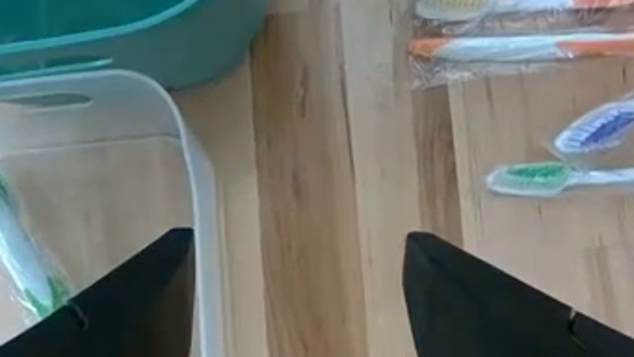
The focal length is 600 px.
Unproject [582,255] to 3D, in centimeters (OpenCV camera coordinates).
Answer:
(11.4, 3.3, 27.6)

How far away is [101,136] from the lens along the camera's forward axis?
0.285m

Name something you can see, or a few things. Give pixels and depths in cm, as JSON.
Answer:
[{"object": "green toothbrush", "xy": [12, 238], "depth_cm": 25.4}]

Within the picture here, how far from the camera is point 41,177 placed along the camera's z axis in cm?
28.4

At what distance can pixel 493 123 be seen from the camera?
28.0 centimetres

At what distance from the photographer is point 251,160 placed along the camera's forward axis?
0.282 m

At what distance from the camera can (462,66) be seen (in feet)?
0.923

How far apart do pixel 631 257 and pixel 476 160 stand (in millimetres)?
76

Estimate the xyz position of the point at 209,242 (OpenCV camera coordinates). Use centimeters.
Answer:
(-5.0, 3.0, 27.6)

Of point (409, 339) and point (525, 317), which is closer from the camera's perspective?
point (525, 317)

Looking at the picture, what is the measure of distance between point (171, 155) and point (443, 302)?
0.701 feet

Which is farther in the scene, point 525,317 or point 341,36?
point 341,36

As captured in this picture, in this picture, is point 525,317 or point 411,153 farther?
point 411,153

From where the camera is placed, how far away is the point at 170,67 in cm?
22.4

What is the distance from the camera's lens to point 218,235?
0.916ft

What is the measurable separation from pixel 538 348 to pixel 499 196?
0.218 metres

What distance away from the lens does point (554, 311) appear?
7.8 cm

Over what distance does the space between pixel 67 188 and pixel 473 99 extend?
19.6cm
